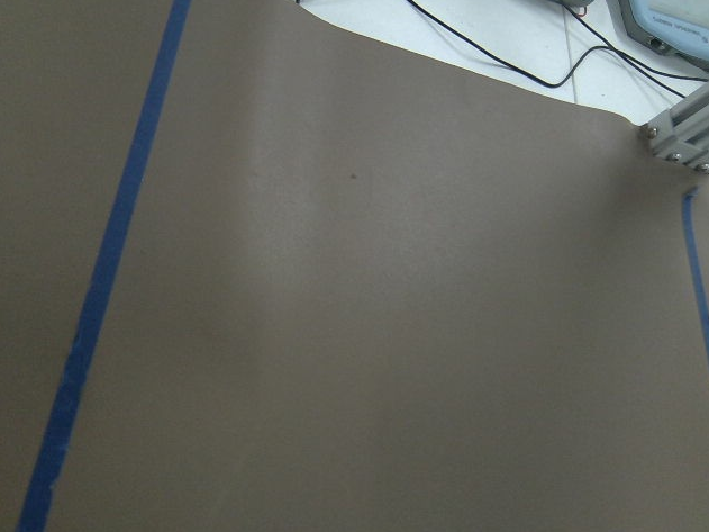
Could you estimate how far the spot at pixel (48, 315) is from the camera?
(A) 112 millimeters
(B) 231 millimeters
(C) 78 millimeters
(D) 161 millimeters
B
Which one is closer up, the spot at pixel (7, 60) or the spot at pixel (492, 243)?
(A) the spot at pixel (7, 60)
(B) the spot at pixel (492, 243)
A
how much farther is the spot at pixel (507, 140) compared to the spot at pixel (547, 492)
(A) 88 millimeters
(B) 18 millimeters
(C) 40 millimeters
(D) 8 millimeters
A
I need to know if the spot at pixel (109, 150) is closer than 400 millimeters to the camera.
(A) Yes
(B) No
A
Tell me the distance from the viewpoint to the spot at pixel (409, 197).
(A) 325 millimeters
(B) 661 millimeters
A
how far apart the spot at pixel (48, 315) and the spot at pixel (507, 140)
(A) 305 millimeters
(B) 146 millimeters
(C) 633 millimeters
A
